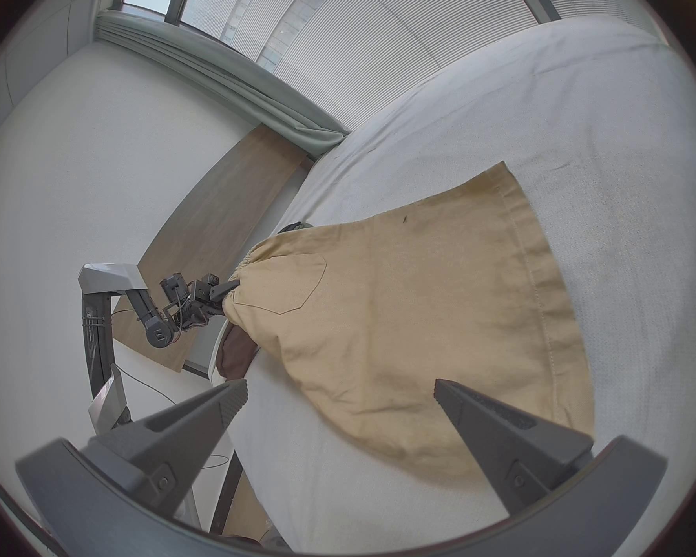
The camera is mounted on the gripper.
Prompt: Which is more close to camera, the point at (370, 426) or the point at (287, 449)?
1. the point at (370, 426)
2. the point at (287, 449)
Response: 1

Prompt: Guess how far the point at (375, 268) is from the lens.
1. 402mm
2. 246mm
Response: 2

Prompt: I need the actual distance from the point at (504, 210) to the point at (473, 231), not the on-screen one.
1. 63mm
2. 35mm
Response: 2

